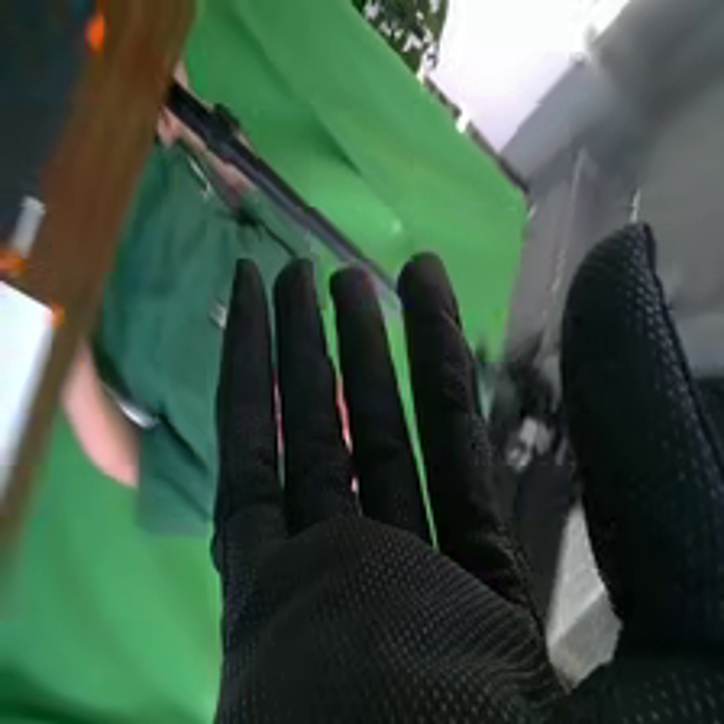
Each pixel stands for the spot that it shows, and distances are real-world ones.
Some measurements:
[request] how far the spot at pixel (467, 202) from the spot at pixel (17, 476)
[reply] Looks like 148.7 cm.
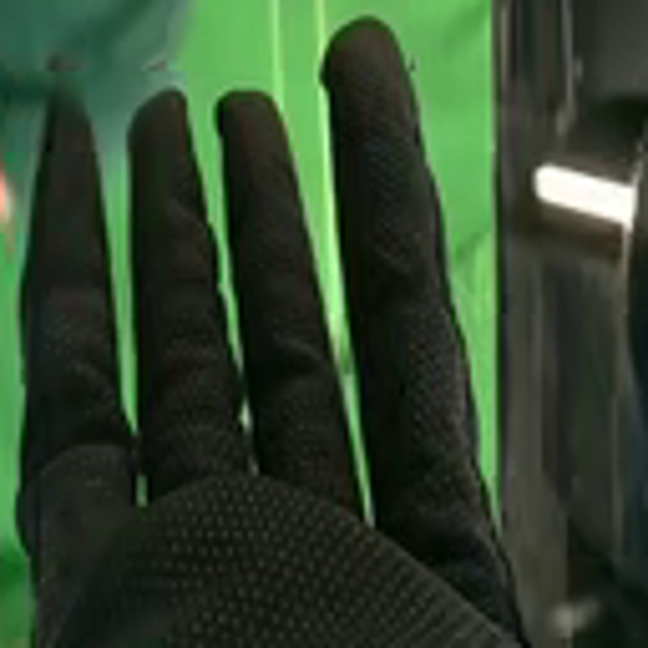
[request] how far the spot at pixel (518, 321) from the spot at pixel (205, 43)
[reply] Looks like 226.8 cm.
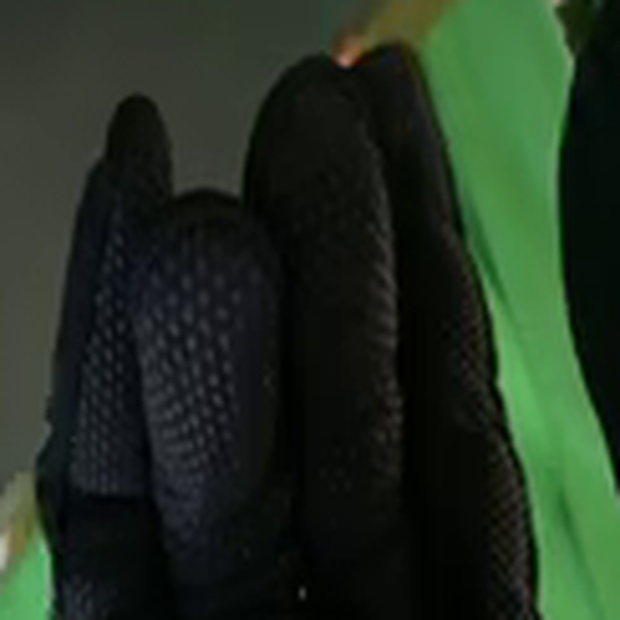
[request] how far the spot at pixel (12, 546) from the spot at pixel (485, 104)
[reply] Looks like 118.5 cm.
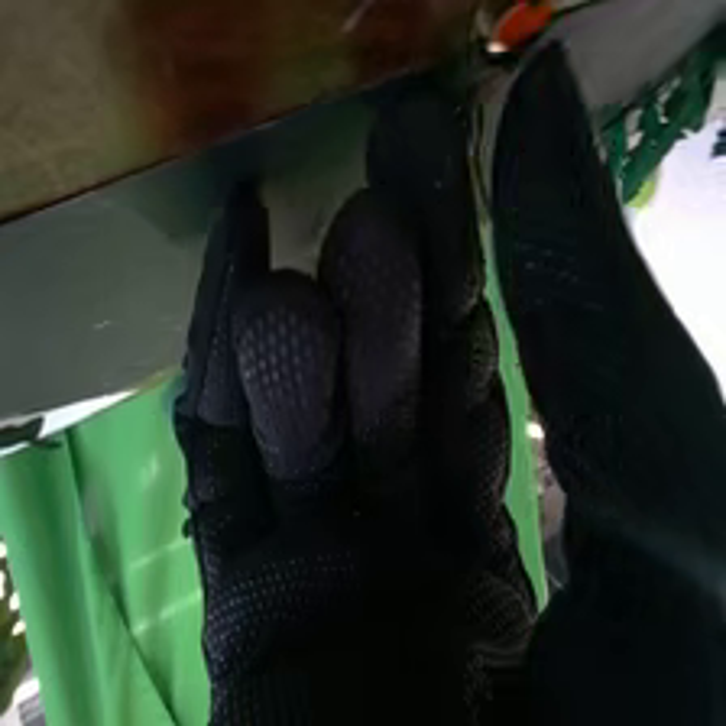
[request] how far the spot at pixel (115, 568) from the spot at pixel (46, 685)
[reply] Looks like 29.8 cm.
